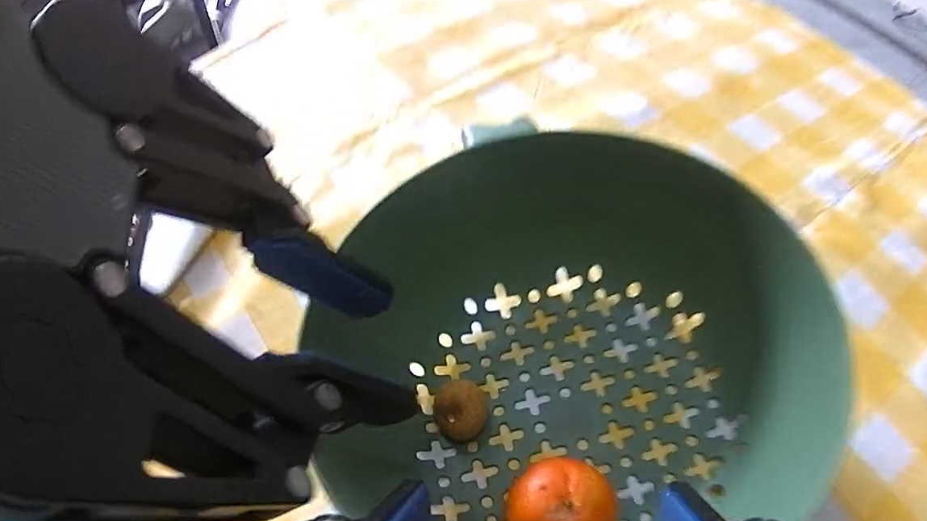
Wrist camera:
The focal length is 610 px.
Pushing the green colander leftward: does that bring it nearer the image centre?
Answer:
Yes.
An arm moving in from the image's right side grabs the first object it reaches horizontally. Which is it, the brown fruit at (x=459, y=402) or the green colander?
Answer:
The green colander.
